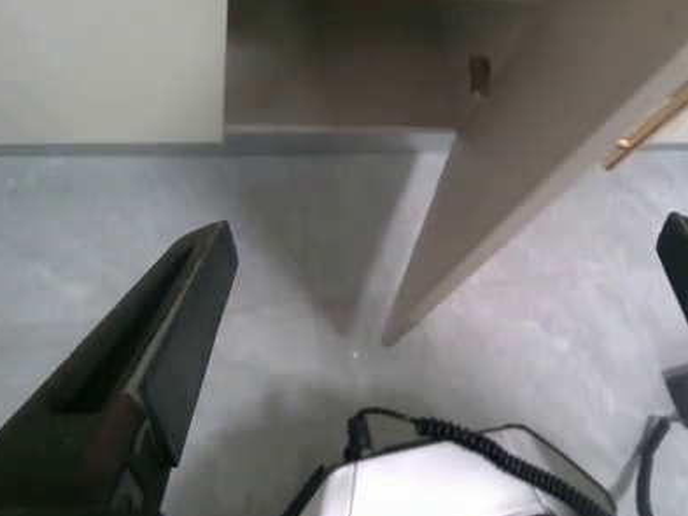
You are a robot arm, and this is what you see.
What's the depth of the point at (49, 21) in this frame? Looks like 61.6 cm.
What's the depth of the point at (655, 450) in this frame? Looks like 92.0 cm.
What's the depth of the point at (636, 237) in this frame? Looks like 108.4 cm.
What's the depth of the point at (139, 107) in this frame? Looks like 76.4 cm.
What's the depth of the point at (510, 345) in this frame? Looks like 95.2 cm.
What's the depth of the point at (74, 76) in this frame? Looks like 69.5 cm.
